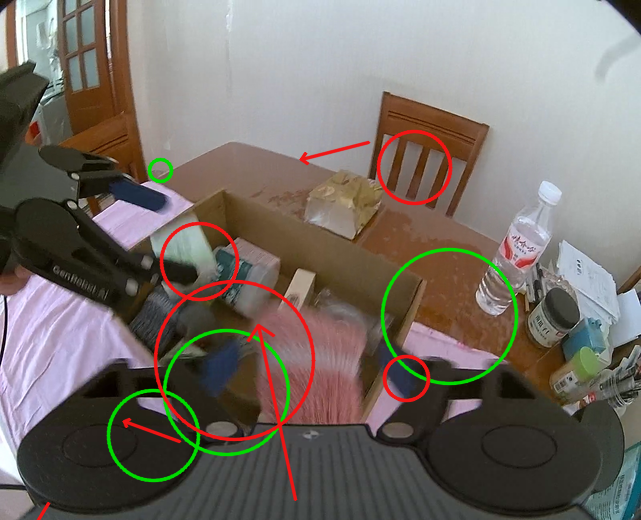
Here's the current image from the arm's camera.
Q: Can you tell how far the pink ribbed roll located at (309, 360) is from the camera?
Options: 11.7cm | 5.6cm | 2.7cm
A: 11.7cm
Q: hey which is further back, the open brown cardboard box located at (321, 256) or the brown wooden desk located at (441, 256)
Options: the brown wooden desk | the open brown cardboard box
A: the brown wooden desk
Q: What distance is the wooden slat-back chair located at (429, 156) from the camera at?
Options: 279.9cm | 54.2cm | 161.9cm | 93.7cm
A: 93.7cm
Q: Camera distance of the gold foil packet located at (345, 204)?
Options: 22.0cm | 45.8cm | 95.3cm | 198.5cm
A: 45.8cm
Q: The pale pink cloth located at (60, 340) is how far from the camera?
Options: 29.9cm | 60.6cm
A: 29.9cm
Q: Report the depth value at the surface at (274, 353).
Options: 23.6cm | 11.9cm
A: 11.9cm
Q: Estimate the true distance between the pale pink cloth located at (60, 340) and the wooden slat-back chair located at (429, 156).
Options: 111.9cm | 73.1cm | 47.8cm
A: 111.9cm
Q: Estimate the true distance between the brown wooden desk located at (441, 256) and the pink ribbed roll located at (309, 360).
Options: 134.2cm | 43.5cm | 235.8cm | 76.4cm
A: 43.5cm
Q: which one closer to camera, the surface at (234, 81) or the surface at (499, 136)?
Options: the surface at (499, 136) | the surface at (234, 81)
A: the surface at (499, 136)
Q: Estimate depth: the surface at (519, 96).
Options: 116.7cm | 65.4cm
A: 65.4cm
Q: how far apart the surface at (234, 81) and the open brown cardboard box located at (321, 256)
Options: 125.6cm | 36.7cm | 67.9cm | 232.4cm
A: 125.6cm
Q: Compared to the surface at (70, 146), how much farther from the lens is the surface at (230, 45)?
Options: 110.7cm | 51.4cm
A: 51.4cm
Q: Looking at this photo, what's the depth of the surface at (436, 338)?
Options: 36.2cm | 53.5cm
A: 36.2cm
